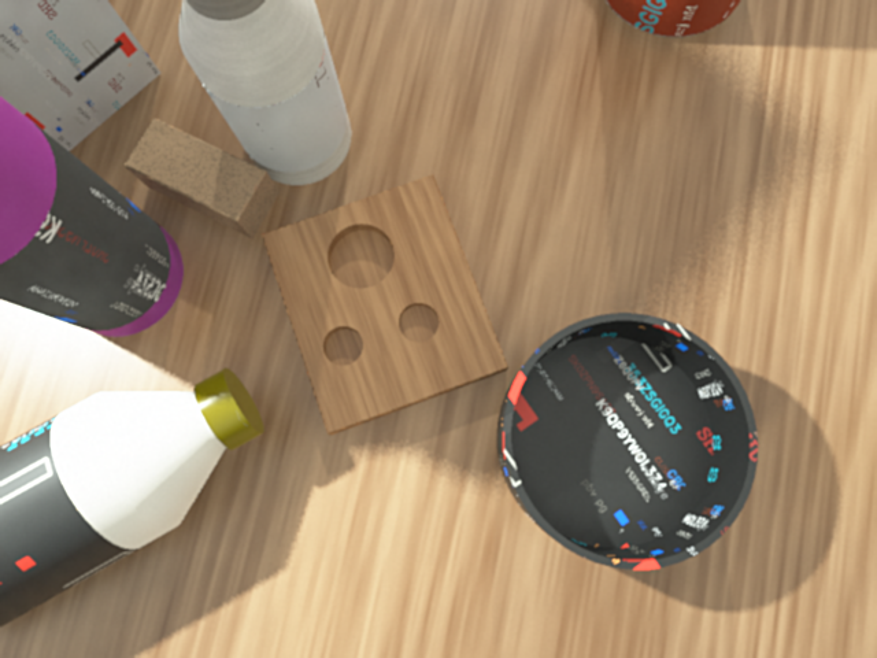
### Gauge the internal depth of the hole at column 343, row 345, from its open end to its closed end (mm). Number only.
8

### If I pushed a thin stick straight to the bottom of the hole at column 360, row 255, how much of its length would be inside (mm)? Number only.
9

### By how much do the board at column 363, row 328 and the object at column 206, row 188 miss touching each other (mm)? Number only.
6

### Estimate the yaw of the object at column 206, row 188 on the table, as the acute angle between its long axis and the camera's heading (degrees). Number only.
60

